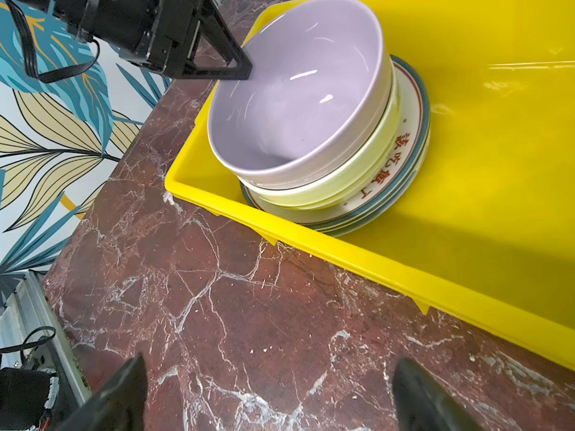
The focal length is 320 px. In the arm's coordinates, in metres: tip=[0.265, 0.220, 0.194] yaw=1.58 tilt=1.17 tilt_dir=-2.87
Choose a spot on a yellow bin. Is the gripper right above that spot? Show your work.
Yellow bin: pixel (552, 229)
Where the gripper would land: (395, 408)
Offset right in the picture ~ 0.130 m
Offset up in the picture ~ 0.093 m
Picture right, in the arm's axes = (cos(yaw), sin(yaw)) = (cos(1.58), sin(1.58)) = (-0.009, 1.000)
Picture up, in the arm's axes = (-sin(yaw), cos(yaw)) = (-1.000, -0.009)
Move = offset right * picture right + offset up * picture up = 0.130 * (-0.009, 1.000) + 0.093 * (-1.000, -0.009) = (-0.094, 0.129) m
Target = tip + move = (0.265, 0.220) + (-0.094, 0.129) = (0.171, 0.349) m
Length of the move = sqrt((-0.094)**2 + 0.129**2) = 0.160 m
Lined up (within 0.02 m)? 0.160 >= 0.02, so no
